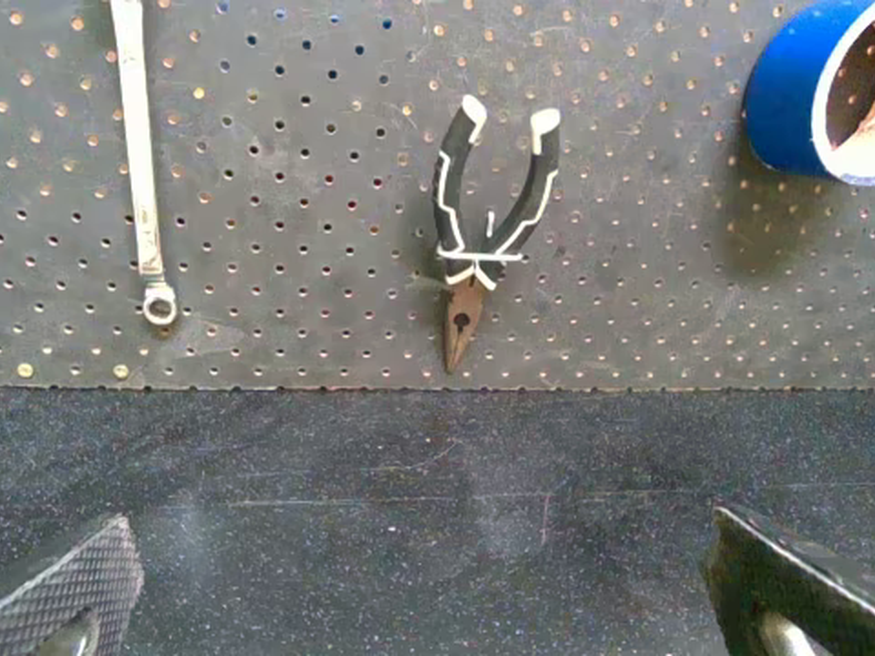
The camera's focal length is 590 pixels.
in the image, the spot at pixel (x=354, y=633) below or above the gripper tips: below
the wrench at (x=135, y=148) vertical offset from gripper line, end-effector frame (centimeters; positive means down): -2.4
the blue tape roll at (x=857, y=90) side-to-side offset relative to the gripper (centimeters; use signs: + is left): -23.5
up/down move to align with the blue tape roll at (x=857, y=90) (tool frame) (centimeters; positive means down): -4.7
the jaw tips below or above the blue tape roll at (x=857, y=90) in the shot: below
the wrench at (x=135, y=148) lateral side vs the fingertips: left
